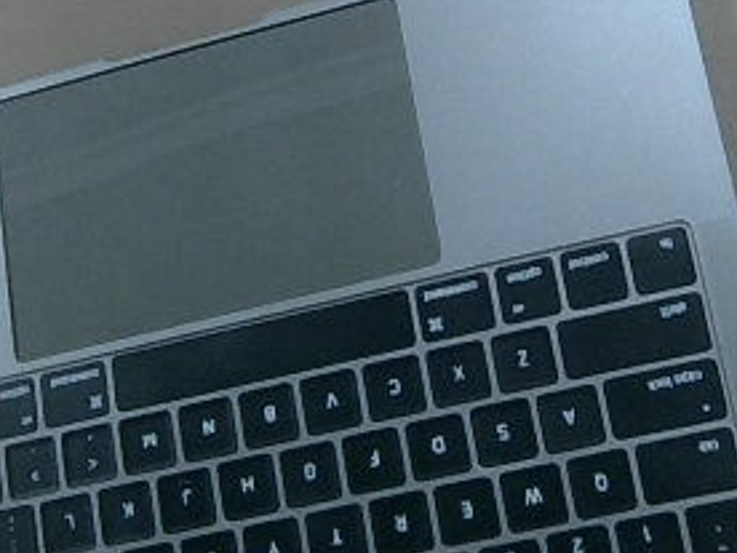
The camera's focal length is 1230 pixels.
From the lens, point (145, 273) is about 38.1 centimeters away.
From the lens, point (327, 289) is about 36.2 centimeters away.
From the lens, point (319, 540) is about 35.2 centimeters away.
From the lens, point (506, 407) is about 34.0 centimeters away.
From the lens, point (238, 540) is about 36.0 centimeters away.
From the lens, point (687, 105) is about 33.8 centimeters away.
